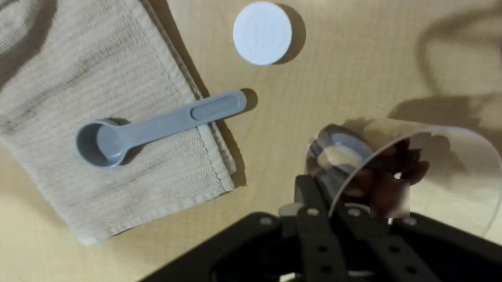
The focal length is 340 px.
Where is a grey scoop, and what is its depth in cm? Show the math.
Position in the image: (160, 127)
Opposite edges: (77, 149), (228, 117)
Size in the image = sqrt((228 - 77)**2 + (149 - 117)**2) = 154 px
True size ~ 13.2 cm
Depth = focal length * true size / size in the image = 340 * 13.2 / 154 = 29.1 cm
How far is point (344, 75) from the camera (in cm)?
27.2
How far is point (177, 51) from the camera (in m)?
0.278
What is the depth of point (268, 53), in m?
0.254
